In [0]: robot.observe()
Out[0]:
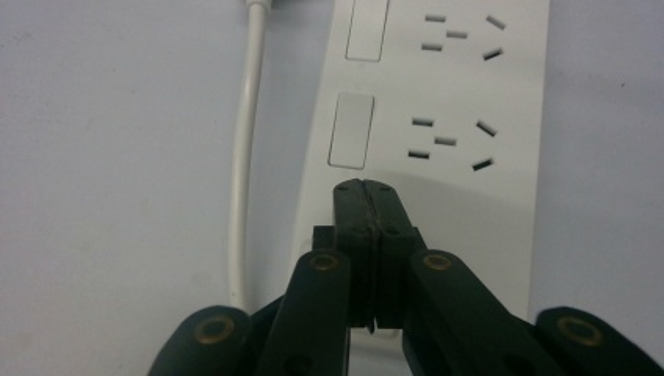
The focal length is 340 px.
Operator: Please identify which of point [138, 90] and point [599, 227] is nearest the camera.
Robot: Point [599, 227].
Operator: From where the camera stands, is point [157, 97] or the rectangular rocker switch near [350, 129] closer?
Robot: The rectangular rocker switch near [350, 129].
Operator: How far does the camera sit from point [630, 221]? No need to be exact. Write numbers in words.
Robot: Fourteen centimetres.
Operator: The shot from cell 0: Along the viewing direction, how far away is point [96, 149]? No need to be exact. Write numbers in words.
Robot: Seventeen centimetres.
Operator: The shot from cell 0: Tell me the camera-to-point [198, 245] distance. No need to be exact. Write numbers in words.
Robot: Fifteen centimetres.
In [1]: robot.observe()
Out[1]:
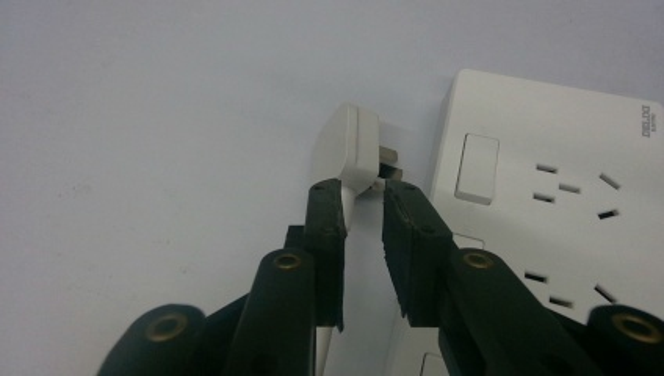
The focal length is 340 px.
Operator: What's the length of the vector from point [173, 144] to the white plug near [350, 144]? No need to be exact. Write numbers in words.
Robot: Ten centimetres.
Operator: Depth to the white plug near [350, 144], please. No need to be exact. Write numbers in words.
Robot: Thirteen centimetres.
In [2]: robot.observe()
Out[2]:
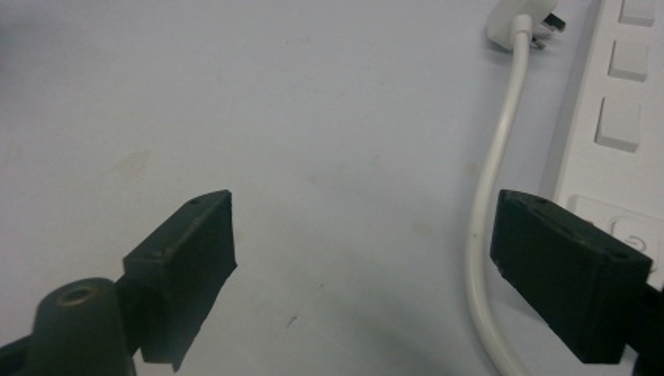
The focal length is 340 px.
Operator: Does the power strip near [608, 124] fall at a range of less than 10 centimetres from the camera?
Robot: No.
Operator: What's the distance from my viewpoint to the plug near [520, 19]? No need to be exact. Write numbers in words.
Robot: Nineteen centimetres.
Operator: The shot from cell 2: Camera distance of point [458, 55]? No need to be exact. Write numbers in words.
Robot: Twenty-two centimetres.
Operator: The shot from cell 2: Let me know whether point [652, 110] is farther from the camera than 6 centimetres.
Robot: Yes.
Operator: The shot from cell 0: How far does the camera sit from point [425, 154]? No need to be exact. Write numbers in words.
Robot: Thirteen centimetres.
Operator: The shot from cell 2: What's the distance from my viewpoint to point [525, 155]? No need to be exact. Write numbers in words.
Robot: Seventeen centimetres.
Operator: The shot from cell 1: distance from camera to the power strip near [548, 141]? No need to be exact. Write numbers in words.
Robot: Fourteen centimetres.
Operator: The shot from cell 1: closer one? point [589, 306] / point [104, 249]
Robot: Point [589, 306].
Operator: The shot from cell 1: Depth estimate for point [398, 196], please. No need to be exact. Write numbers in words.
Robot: Nine centimetres.
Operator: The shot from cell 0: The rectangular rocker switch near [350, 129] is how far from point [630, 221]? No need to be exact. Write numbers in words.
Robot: Twelve centimetres.
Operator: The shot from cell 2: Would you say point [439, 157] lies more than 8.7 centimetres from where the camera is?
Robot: Yes.
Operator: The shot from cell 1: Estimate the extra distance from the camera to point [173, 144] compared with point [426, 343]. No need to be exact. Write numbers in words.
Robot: Six centimetres.
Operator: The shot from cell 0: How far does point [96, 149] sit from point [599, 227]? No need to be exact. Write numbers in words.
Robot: Twenty-three centimetres.
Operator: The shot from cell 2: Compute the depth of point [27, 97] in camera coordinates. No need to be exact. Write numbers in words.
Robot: Twenty-six centimetres.
